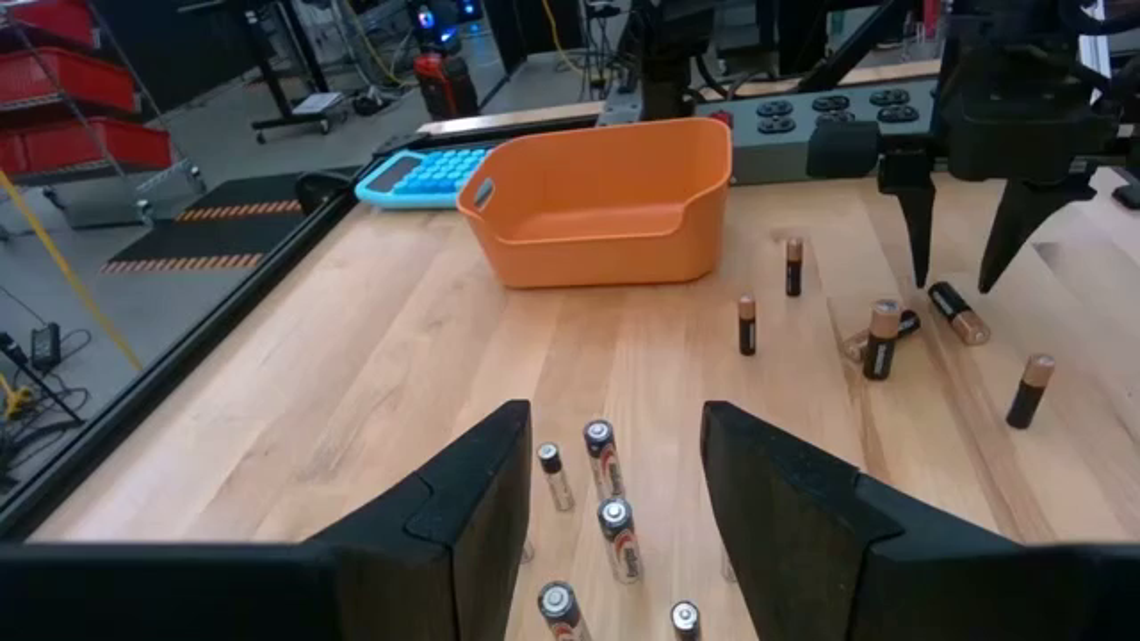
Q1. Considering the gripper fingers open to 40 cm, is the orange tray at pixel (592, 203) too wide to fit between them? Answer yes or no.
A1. no

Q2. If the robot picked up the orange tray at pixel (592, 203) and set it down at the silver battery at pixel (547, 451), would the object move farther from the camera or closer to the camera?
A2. closer

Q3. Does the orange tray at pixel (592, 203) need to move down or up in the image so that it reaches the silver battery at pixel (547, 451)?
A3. down

